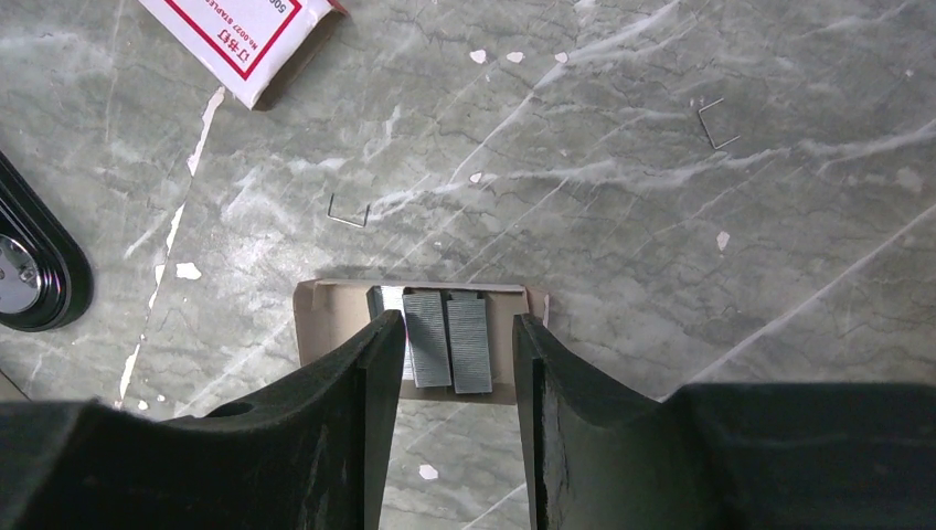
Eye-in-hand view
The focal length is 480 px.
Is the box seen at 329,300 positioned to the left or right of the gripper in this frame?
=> left
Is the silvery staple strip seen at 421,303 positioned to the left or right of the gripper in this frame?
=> left
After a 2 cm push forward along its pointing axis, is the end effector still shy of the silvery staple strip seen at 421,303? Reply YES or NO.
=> NO
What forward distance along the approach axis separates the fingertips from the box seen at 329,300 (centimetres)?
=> 1.2 cm
